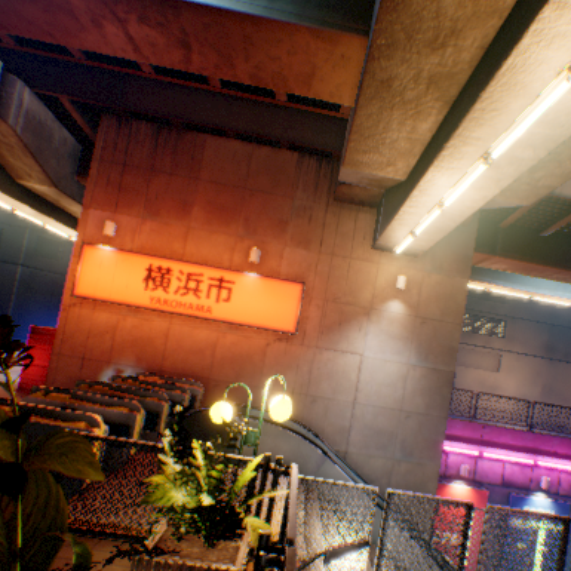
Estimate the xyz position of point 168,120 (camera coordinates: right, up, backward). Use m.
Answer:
(-3.77, 5.38, -16.88)

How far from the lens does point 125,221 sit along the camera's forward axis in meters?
15.4

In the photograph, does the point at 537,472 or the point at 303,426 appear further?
the point at 537,472

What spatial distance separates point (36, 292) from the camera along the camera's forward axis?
137 feet

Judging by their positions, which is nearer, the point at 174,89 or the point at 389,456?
the point at 389,456

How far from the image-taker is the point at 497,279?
23.7 m

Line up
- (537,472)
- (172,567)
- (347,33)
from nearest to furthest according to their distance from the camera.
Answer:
(172,567) → (347,33) → (537,472)

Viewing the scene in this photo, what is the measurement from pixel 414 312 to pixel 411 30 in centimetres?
991

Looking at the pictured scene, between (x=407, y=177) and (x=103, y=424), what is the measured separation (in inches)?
304

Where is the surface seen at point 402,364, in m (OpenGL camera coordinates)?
(3.75, -2.52, -14.55)

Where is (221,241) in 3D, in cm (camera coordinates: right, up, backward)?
(-190, 132, -1527)

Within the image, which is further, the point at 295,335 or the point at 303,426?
the point at 295,335

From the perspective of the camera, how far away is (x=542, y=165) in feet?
28.2

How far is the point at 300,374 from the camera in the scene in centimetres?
1461

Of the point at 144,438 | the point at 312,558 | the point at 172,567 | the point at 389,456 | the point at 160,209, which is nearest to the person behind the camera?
the point at 172,567

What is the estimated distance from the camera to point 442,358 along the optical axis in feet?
47.7

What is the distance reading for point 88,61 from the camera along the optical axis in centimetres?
1367

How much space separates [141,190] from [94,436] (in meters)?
11.0

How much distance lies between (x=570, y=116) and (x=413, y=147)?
11.2 ft

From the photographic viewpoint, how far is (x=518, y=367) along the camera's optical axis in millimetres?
38528

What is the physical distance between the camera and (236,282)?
48.8 feet

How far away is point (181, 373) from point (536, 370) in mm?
34652

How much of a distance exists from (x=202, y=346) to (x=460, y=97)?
1046cm
